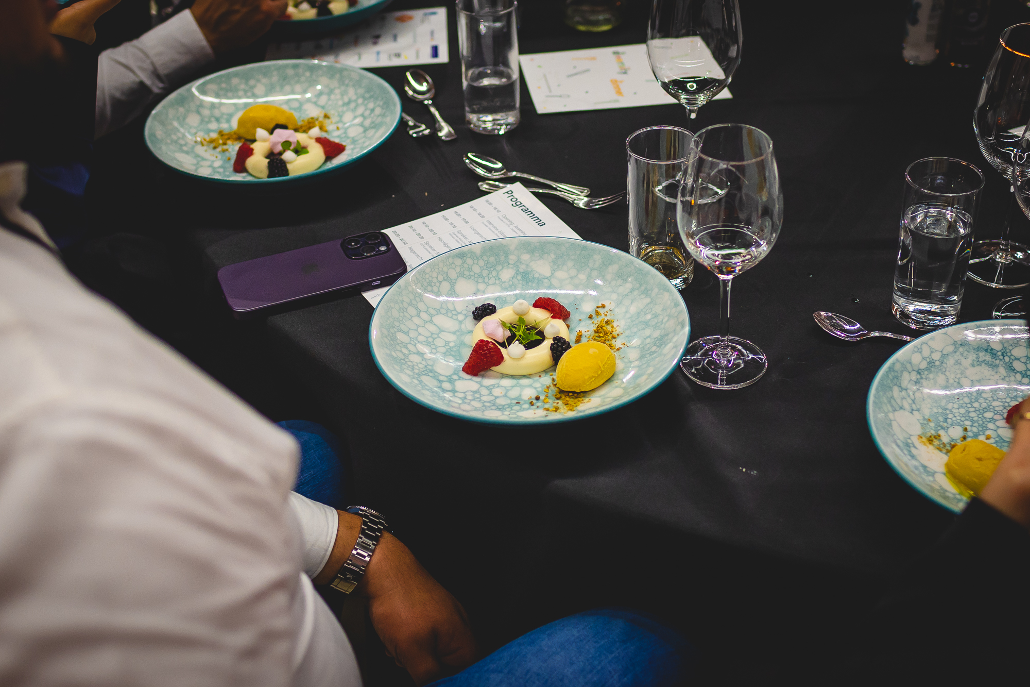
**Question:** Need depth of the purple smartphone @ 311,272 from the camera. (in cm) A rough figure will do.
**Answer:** 77

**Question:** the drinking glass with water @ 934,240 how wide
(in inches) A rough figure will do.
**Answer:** 2

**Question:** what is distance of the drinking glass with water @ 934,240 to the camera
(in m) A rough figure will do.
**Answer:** 0.67

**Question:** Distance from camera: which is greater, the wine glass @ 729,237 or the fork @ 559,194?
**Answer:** fork

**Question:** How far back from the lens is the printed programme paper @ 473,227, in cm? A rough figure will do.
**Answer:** 83

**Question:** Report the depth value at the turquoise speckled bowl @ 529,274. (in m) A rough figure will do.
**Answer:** 0.76

